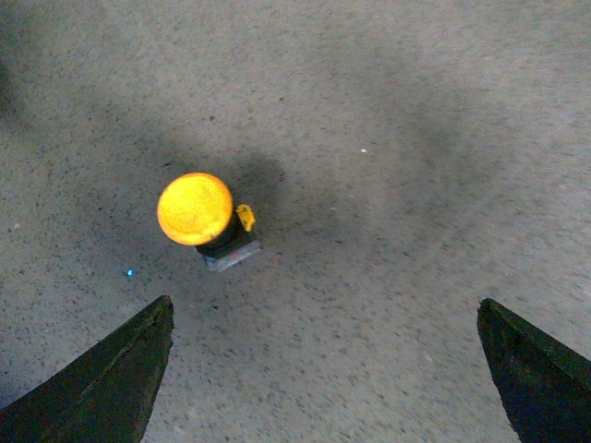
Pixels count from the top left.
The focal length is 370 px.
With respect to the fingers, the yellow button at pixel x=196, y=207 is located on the left.
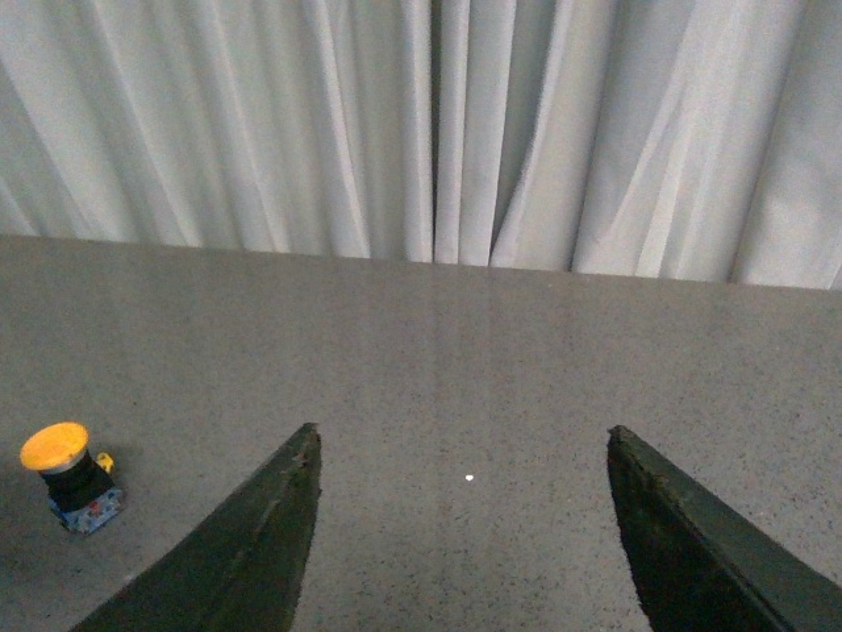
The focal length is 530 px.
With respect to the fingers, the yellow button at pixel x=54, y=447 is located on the left.
